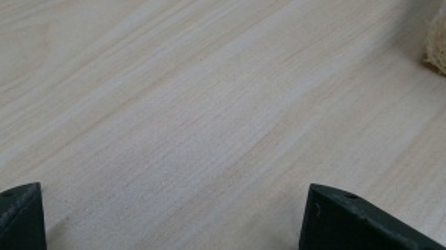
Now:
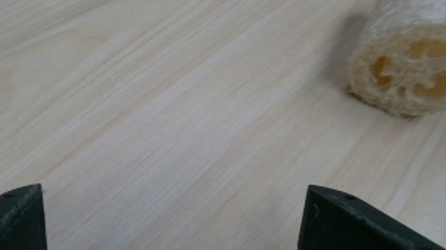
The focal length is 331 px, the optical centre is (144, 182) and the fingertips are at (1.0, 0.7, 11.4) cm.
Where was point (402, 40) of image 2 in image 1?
out of view
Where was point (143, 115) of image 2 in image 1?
[191, 77]
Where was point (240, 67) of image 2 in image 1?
[298, 31]
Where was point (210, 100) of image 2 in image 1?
[264, 65]
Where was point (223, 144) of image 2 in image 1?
[279, 112]
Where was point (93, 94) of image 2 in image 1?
[137, 52]
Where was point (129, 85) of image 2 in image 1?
[176, 44]
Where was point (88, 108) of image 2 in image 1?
[131, 66]
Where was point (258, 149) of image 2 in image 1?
[319, 119]
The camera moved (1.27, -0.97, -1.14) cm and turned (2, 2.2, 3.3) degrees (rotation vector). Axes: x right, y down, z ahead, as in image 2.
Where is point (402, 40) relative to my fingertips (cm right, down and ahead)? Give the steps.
Same point in image 1: out of view, so can't triangulate
Depth by eye ≈ 12.8 cm
Right of the camera ≈ 10.1 cm
Down from the camera ≈ -5.6 cm
Offset = (right, down, depth) - fingertips = (10.1, -5.6, 12.8) - (1.0, 0.7, 11.4) = (9.1, -6.3, 1.4) cm
Between the fingers? no
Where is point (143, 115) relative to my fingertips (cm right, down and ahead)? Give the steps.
Same point in image 1: (191, 77)
Lens distortion: small
Without the rotation = (191, 77) rotated by (-2, -2.2, -3.3) degrees = (172, 88)
Parallax in x = 172 - 143 = 29 px
Pixels from centre = 172 - 144 = 28 px
Depth = (focal length × move right - pixels from centre × move ahead) / parallax = (331 × 1.27 - 28 × (-1.14)) / 29 = (420.37 - (-31.92)) / 29 = 452.29 / 29 = 15.6 cm
Right of the camera = (x - centre x) × depth / focal length = (143 - 144) × 15.6 / 331 = 0.0 cm
Down from the camera = (y - centre y) × depth / focal length = (115 - 182) × 15.6 / 331 = -3.2 cm
Offset = (right, down, depth) - fingertips = (0.0, -3.2, 15.6) - (1.0, 0.7, 11.4) = (-1.0, -3.9, 4.2) cm
Between the fingers? no
